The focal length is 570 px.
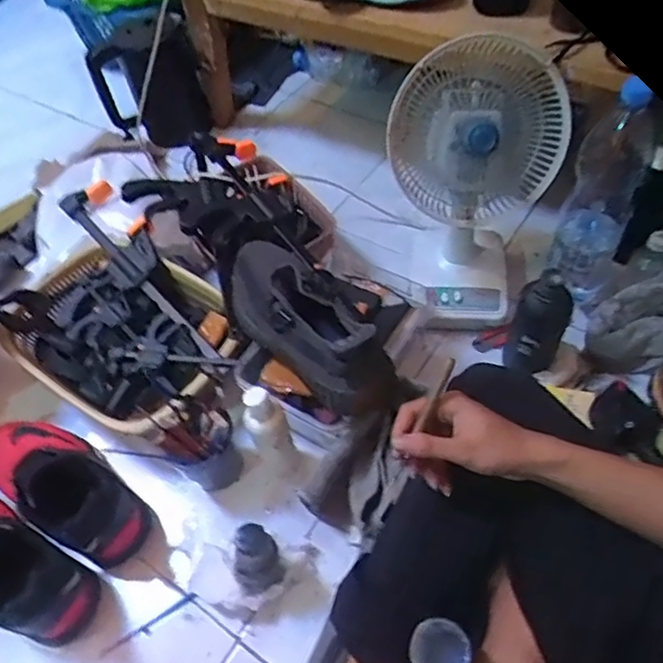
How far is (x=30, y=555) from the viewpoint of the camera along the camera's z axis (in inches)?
24.27

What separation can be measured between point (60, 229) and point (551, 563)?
0.847 meters

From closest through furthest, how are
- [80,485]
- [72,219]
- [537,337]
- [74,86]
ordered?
1. [80,485]
2. [537,337]
3. [72,219]
4. [74,86]

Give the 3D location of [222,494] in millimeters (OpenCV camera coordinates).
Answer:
(-141, 211, 744)

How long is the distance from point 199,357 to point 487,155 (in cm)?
44.5

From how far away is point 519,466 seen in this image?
0.498 meters

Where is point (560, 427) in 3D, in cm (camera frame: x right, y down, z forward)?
(27.3, 11.4, 68.6)

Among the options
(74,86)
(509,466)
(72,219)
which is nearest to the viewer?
(509,466)

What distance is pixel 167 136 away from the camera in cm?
113.4

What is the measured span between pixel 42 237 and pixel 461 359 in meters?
0.706

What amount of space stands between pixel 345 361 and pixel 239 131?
710 millimetres

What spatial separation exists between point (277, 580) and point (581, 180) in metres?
0.641

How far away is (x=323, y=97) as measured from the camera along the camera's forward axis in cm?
125.0

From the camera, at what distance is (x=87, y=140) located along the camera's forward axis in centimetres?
123.5

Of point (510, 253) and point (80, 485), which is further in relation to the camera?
point (510, 253)

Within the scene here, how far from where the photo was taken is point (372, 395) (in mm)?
654

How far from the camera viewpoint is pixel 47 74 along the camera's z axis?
1.334m

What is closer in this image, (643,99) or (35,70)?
(643,99)

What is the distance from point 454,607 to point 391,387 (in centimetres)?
24.2

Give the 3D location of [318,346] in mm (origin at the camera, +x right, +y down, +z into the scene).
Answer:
(-14, 17, 652)

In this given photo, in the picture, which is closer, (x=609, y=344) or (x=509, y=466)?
(x=509, y=466)

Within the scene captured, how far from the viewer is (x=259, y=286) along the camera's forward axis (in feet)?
2.579

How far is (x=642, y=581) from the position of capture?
1.663 ft
